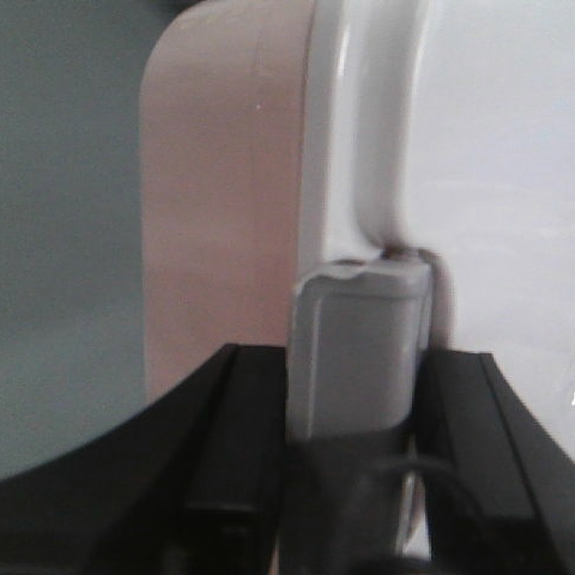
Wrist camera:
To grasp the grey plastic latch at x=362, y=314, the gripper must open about 2.3 cm.
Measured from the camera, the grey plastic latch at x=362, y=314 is 9.3 cm away.
